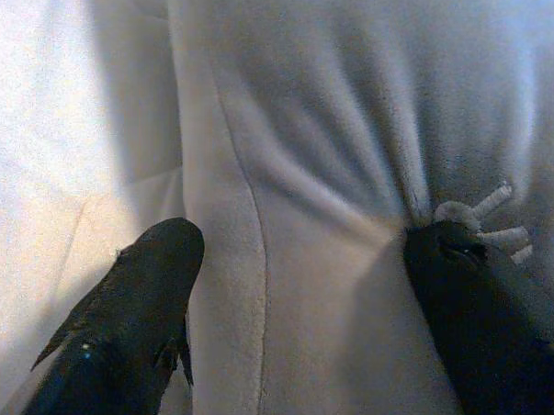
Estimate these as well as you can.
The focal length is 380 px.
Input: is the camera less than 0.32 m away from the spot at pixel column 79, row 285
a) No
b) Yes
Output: b)
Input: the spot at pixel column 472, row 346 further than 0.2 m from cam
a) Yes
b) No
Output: b)
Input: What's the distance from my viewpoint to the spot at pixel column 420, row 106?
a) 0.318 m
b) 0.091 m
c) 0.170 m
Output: b)
